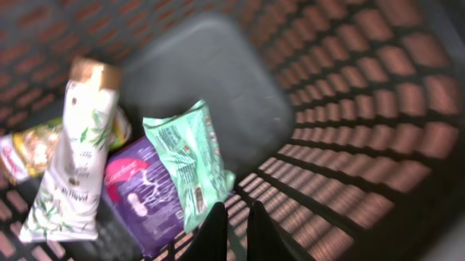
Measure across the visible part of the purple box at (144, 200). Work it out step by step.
Real size ≈ 12.1 cm
Opposite edges: (116, 153), (170, 242)
Size in pixels = √((170 - 116)² + (242 - 153)²) = 104 px
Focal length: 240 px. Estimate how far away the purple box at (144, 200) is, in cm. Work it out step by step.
Depth = focal length · real size / size in pixels = 240 · 12.1 / 104 = 27.9 cm
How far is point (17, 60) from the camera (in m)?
0.206
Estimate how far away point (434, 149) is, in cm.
16.0
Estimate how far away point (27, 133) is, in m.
0.261
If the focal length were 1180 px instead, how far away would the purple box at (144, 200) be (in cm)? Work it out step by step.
Depth = focal length · real size / size in pixels = 1180 · 12.1 / 104 = 137.3 cm
